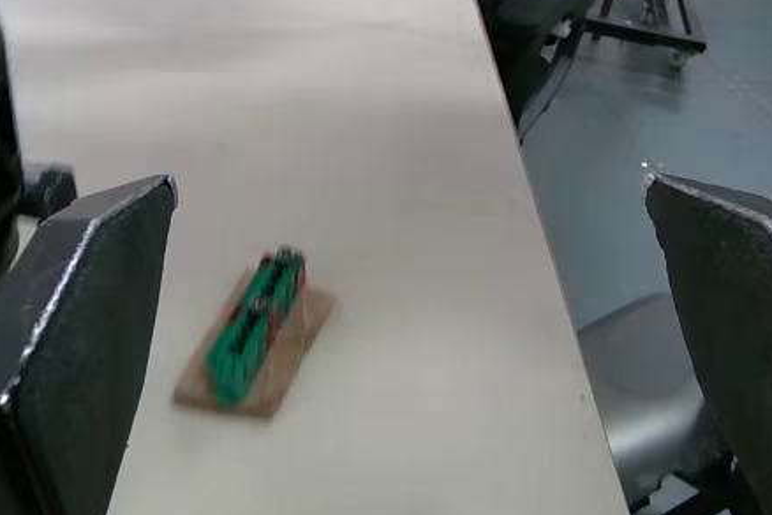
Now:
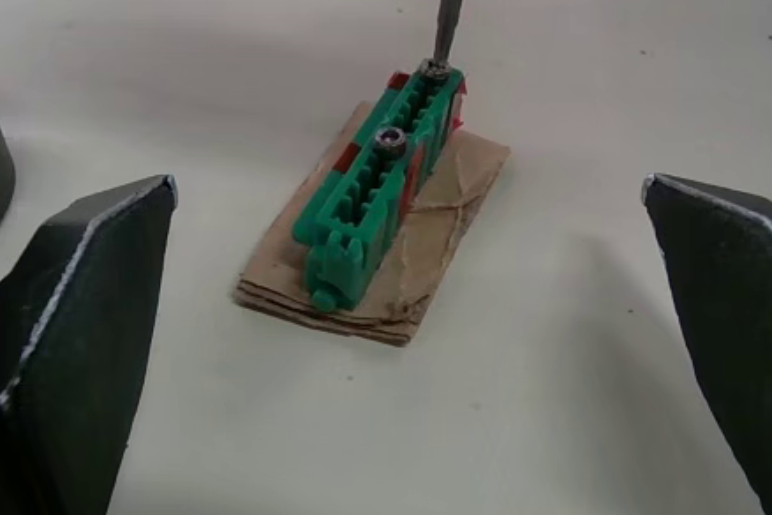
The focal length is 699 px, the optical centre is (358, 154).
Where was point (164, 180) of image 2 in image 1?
on the gripper
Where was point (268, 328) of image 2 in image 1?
[193, 419]
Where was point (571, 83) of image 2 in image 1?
[380, 246]
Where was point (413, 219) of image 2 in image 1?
[275, 346]
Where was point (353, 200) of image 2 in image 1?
[238, 338]
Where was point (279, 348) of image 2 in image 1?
[200, 429]
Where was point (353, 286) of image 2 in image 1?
[240, 390]
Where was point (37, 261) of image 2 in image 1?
on the gripper
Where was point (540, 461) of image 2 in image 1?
[342, 475]
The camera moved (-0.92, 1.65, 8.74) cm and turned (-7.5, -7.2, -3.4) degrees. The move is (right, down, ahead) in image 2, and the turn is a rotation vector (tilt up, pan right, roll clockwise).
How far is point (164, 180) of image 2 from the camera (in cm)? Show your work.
In image 1: it moves with the camera, so can't triangulate
Estimated depth ≈ 9.6 cm
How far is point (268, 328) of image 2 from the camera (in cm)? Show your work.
In image 1: (193, 419)
Lens distortion: small
Without the rotation = (193, 419) rotated by (7.5, 7.2, 3.4) degrees = (276, 307)
Shift in y = 307 − 328 = -21 px
Pixels from centre = 307 − 154 = 153 px
Depth = (focal length × move down − pixels from centre × move ahead) ÷ shift = (699 × 1.65 − 153 × 8.74) ÷ (-21) = (1153.35 − 1337.22) ÷ (-21) = -183.87 ÷ (-21) = 8.8 cm
